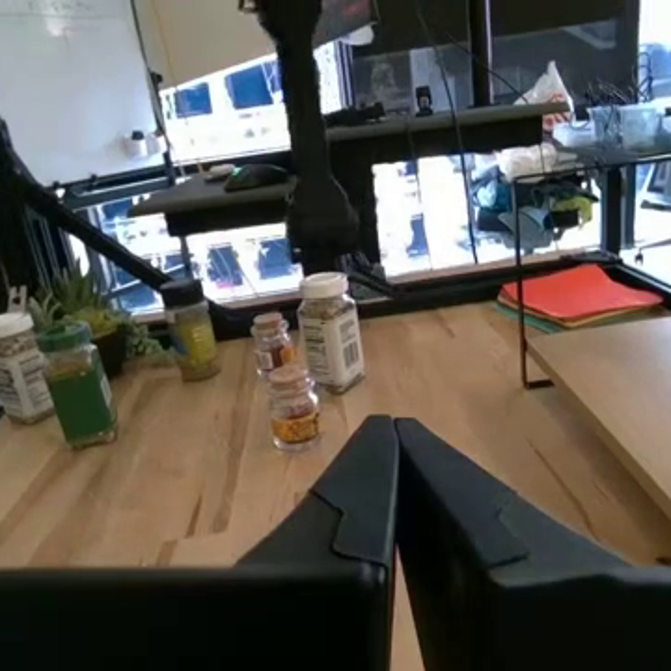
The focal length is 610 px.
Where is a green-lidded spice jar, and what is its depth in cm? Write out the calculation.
Pixel: (187, 308)
Edge pixels: (179, 280), (201, 378)
Span in pixels = √((201 - 179)² + (378 - 280)²) = 100 px
Real span ≈ 10.9 cm
Distance = focal length × real span / span in pixels = 610 × 10.9 / 100 = 66.5 cm
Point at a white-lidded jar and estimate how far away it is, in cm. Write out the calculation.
Pixel: (17, 362)
Edge pixels: (3, 315), (35, 421)
Span in pixels = √((35 - 3)² + (421 - 315)²) = 111 px
Real span ≈ 10.9 cm
Distance = focal length × real span / span in pixels = 610 × 10.9 / 111 = 59.9 cm
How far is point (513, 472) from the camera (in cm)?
41.6
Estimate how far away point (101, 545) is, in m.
0.404
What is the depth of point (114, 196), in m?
0.838
